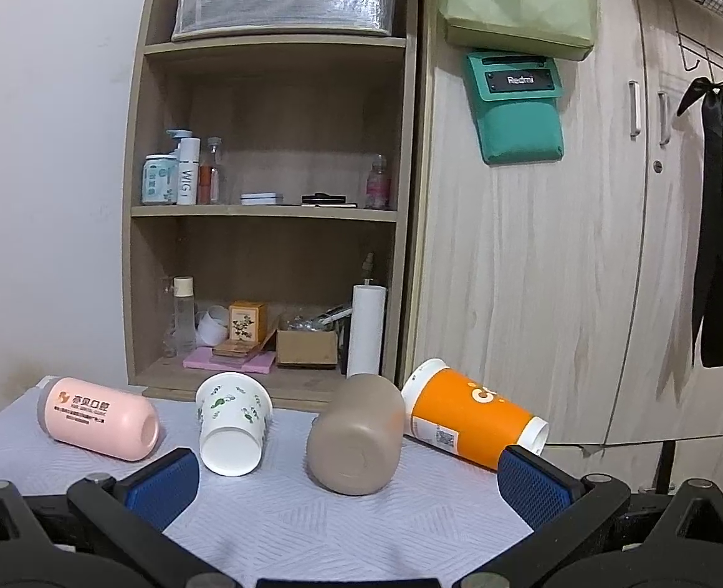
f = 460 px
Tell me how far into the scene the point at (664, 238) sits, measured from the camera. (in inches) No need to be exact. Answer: 27 inches.
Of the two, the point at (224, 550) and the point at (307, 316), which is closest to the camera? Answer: The point at (224, 550).
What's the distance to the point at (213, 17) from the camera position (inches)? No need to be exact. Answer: 26 inches.
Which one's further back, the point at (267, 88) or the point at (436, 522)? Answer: The point at (267, 88).
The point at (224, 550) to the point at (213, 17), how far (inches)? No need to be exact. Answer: 31 inches.
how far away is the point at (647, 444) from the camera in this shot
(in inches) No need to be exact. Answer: 30 inches.
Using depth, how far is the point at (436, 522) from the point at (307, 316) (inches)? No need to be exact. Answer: 30 inches.
